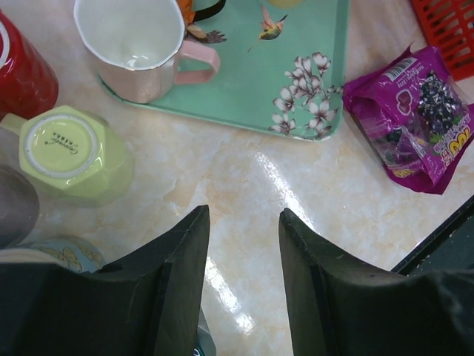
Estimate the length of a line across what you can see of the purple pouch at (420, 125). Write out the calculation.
True size ≈ 16.5 cm
Edge pixels: (385, 68), (452, 175)
Size in pixels = √((452 − 385)² + (175 − 68)²) = 126 px
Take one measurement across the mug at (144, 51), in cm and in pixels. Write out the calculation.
True size ≈ 10.3 cm
Edge pixels: (88, 51), (215, 51)
Size in pixels = 215 − 88 = 127 px
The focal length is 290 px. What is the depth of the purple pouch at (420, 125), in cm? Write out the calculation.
Distance from the camera = focal length × true size / size in pixels = 290 × 16.5 / 126 = 38.0 cm
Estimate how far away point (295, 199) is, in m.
0.375
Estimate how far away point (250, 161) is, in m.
0.365
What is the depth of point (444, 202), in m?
0.440
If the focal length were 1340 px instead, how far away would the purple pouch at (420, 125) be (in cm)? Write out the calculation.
Distance from the camera = focal length × true size / size in pixels = 1340 × 16.5 / 126 = 175.5 cm
